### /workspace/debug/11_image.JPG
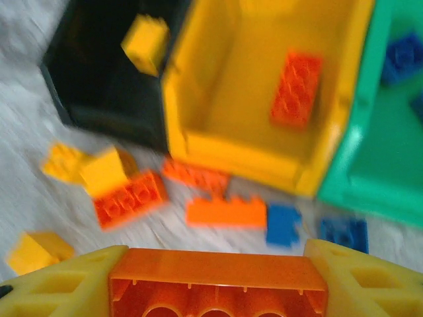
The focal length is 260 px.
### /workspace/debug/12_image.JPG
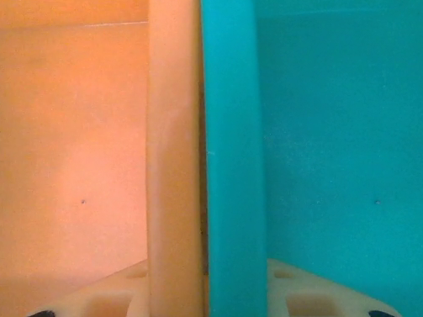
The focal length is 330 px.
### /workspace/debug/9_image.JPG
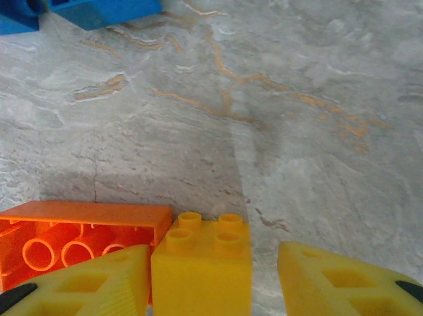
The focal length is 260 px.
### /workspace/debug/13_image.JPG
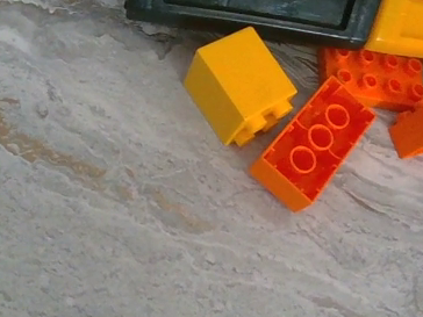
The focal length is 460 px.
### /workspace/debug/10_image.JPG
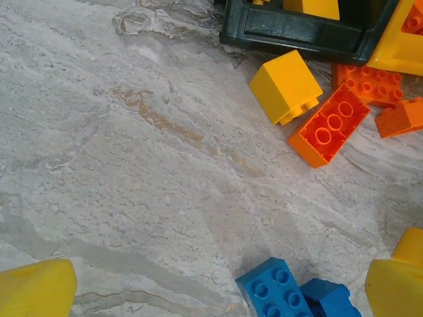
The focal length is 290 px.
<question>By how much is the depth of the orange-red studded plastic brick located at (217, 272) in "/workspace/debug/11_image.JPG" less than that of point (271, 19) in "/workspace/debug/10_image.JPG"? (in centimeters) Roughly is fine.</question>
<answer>13 centimeters.</answer>
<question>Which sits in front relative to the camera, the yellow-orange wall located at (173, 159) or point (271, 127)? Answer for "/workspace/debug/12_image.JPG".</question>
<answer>The yellow-orange wall located at (173, 159).</answer>
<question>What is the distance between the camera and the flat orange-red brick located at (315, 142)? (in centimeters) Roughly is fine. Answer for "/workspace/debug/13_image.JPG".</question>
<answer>About 22 centimeters.</answer>
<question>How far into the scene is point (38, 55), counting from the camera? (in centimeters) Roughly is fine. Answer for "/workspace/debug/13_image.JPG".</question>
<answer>About 22 centimeters.</answer>
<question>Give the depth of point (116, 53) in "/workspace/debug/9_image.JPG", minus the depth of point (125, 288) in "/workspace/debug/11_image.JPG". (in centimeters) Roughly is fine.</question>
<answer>3 centimeters.</answer>
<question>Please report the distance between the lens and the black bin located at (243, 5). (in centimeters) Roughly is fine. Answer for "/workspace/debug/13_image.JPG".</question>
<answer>About 21 centimeters.</answer>
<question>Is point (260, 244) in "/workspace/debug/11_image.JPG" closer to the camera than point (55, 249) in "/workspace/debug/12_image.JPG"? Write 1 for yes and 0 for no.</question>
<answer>0</answer>
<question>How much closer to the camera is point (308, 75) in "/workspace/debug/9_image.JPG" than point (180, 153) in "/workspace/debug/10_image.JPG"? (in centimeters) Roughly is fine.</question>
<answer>11 centimeters.</answer>
